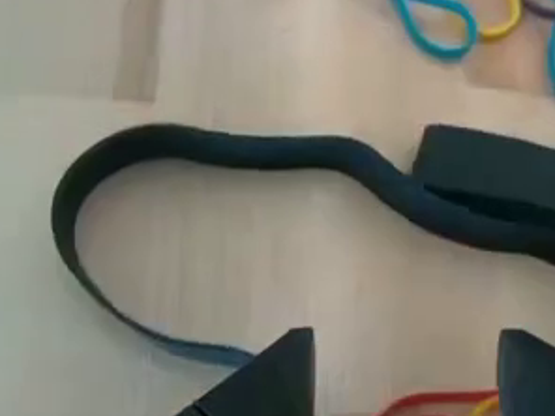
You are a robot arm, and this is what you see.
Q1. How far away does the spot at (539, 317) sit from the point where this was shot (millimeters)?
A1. 151

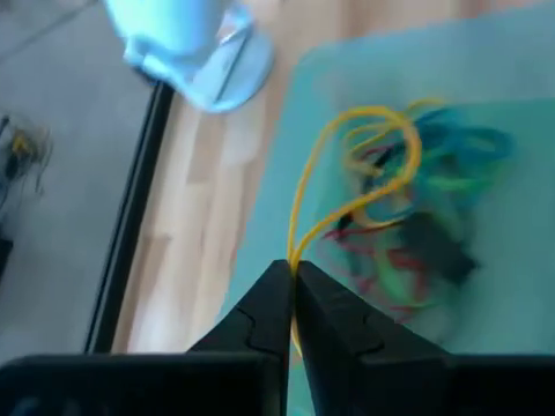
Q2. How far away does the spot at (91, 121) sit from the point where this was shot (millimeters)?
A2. 2206

